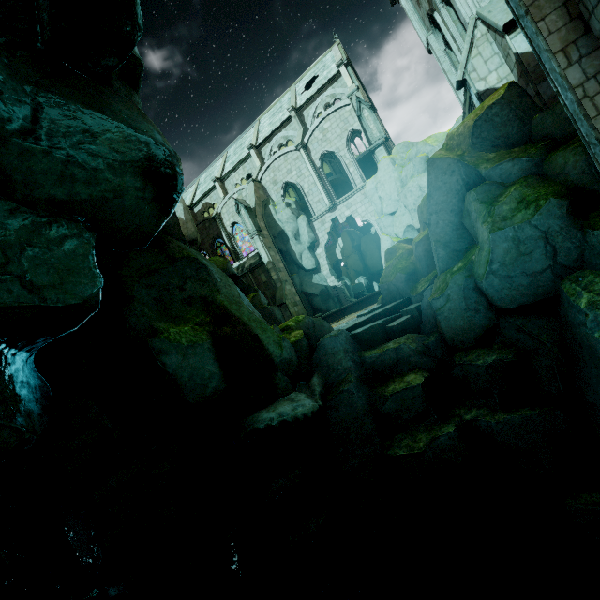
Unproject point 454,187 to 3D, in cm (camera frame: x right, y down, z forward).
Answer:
(440, -319, 855)

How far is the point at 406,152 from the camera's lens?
18.9 m

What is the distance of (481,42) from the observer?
9.73 meters

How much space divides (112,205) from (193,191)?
38.6 metres

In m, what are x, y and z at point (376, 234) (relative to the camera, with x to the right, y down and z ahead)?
(10.18, -8.68, 39.97)

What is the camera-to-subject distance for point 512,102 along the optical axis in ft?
26.0

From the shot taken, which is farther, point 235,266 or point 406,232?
point 235,266

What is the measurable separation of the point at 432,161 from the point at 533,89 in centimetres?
345

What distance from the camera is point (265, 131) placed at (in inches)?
1342

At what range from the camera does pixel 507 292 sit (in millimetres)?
6965

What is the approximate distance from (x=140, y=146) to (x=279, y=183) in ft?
78.0

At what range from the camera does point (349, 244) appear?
135ft

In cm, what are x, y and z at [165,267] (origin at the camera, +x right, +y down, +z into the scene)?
(-376, -90, 839)

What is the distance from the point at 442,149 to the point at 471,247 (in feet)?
10.7

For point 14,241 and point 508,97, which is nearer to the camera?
point 14,241

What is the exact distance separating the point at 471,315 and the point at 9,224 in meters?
9.90

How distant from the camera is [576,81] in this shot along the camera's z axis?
17.3 ft

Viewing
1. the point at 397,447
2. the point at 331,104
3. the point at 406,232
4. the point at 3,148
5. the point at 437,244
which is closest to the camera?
the point at 3,148

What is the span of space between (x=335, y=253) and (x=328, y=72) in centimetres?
2162

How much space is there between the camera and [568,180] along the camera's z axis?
6.39m

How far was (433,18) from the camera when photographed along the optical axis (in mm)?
14781

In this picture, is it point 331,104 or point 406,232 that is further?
point 331,104

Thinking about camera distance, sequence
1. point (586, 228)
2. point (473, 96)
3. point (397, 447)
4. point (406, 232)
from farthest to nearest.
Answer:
point (406, 232), point (473, 96), point (397, 447), point (586, 228)
